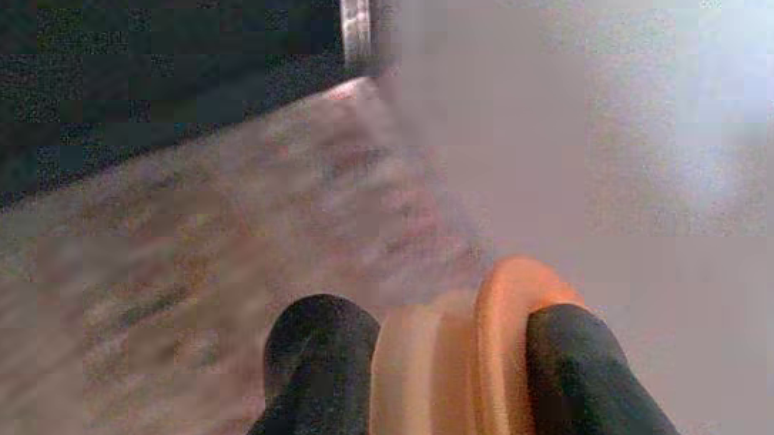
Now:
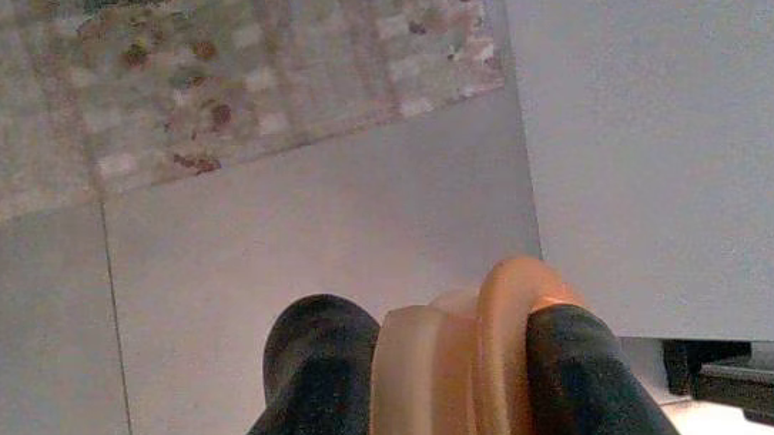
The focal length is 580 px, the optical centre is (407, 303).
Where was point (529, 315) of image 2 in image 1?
on the gripper
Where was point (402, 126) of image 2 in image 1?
hidden
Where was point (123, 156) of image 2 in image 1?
[185, 430]
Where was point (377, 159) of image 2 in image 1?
hidden
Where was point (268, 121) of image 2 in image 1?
hidden
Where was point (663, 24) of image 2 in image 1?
[595, 213]
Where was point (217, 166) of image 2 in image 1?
hidden
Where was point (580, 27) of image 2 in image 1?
[534, 222]
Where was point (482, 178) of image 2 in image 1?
hidden
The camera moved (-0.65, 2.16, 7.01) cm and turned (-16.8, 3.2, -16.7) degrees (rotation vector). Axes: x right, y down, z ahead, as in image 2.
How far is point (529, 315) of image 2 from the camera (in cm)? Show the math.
In image 1: it moves with the camera, so can't triangulate
Depth by eye: about 8.7 cm
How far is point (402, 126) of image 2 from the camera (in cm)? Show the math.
In image 1: hidden, so can't triangulate
Depth by eye: about 66.4 cm
